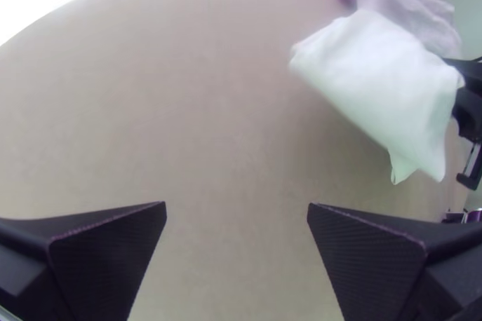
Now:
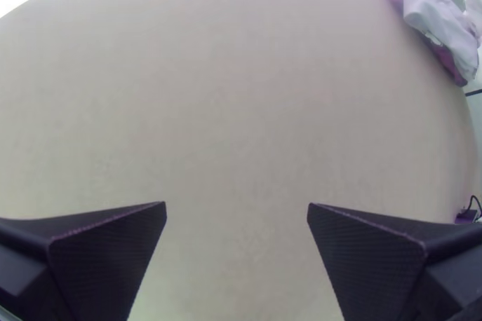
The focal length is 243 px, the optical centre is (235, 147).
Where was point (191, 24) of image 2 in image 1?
[83, 107]
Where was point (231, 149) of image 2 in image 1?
hidden
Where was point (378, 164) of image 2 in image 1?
hidden
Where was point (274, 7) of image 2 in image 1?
[181, 52]
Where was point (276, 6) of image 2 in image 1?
[184, 51]
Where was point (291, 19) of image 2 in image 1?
[204, 64]
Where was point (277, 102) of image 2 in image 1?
[193, 182]
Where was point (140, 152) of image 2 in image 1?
hidden
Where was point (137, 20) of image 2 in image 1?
[31, 115]
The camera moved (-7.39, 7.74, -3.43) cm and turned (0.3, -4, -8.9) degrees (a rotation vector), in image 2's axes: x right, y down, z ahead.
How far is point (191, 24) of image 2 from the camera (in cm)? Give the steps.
In image 1: (83, 107)
Lens distortion: too large to triangulate
Estimated depth ≈ 23.8 cm
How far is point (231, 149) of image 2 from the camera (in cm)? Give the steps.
In image 1: hidden, so can't triangulate
Estimated depth ≈ 23.7 cm
